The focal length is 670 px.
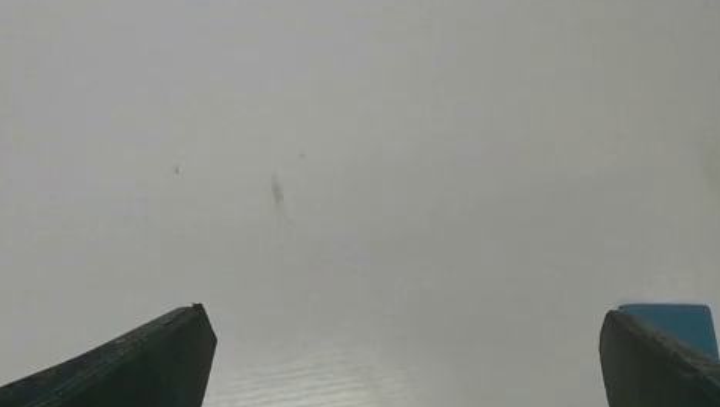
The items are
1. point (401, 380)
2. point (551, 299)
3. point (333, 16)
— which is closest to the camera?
point (401, 380)

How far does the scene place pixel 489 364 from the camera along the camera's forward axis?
46.5 cm

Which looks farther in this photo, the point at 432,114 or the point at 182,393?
the point at 432,114

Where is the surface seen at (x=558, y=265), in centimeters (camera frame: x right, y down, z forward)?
(15.3, 4.8, 50.0)

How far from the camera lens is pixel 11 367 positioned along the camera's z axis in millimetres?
441

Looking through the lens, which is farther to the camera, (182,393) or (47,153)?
(47,153)

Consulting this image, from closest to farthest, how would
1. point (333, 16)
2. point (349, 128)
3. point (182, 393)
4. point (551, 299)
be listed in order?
point (182, 393) → point (551, 299) → point (349, 128) → point (333, 16)

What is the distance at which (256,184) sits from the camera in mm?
507

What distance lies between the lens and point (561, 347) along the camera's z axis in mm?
474

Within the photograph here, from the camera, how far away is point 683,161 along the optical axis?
54.7 cm

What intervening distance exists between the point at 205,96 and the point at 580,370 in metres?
0.349

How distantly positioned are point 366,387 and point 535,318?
0.135 m

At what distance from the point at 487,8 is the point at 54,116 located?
1.177 ft

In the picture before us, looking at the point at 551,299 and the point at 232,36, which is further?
the point at 232,36

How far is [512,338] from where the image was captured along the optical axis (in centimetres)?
47.4

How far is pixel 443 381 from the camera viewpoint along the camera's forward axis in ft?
1.503

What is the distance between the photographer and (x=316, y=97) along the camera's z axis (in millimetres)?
540

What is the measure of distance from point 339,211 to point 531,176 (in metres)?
0.156

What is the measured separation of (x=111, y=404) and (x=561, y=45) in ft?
1.805

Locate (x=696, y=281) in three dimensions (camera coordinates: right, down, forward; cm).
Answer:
(26.8, 6.1, 50.4)

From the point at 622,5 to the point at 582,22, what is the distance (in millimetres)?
49

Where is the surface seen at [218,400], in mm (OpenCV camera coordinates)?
(-92, 129, 443)

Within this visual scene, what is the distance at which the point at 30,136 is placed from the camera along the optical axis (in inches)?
19.97
